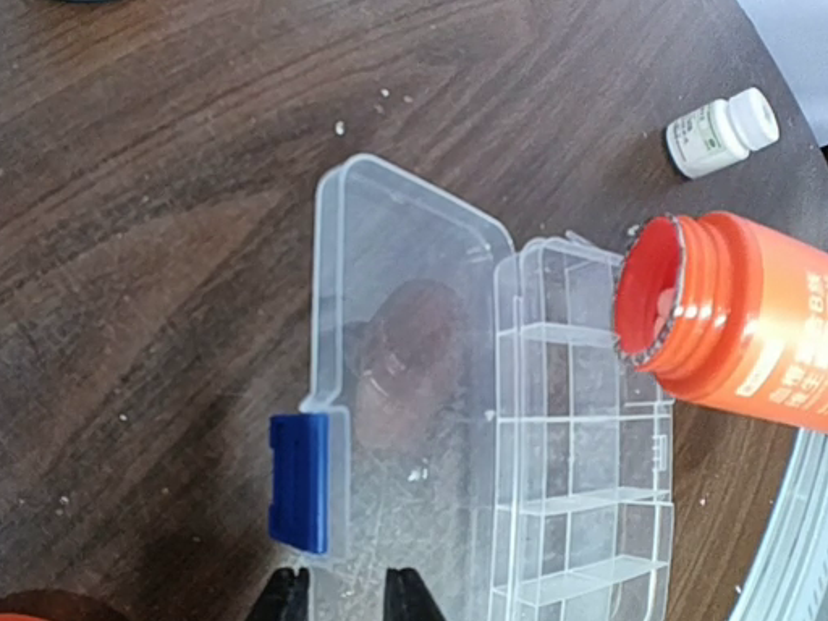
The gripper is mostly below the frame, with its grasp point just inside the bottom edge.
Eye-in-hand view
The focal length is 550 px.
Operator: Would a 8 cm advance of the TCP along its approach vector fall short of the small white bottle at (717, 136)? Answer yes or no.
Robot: Yes
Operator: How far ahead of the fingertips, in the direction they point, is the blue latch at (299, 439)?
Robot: Still 0.012 m.
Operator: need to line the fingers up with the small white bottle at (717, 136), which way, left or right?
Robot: right
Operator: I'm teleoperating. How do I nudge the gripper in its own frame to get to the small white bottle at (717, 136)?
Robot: It's 0.161 m to the right, 0.077 m up and 0.143 m forward in the gripper's frame.
